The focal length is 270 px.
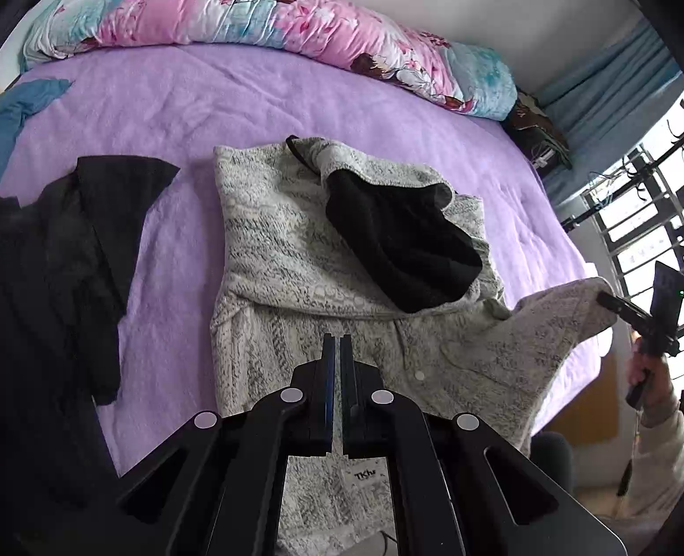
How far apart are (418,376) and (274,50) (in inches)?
35.57

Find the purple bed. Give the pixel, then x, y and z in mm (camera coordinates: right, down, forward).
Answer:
[161, 102], at (-380, -375, 392)

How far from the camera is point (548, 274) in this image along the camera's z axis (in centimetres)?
66.7

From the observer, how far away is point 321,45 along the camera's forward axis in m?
0.580

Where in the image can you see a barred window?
(638, 212)

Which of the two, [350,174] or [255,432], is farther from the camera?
[350,174]

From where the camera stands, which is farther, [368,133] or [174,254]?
[368,133]

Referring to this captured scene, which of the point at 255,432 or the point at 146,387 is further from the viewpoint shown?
the point at 146,387

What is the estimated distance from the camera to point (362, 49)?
601 mm

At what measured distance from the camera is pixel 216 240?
313mm

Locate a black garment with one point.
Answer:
(51, 279)

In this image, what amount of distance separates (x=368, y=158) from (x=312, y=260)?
21.4 centimetres

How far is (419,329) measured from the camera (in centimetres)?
38.0

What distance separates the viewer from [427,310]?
0.374 meters

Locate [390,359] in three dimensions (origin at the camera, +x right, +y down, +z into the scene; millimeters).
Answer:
(65, 107, 346)

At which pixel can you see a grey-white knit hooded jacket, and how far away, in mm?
(285,257), 303 mm

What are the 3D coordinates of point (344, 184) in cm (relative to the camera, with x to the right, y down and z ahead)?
(0.4, -12.1, 33.9)

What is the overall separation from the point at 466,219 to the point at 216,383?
0.539 m

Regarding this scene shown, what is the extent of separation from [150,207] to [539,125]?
1.422 meters

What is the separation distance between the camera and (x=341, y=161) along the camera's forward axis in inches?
13.87

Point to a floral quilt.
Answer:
(294,27)

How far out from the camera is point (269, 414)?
0.068m
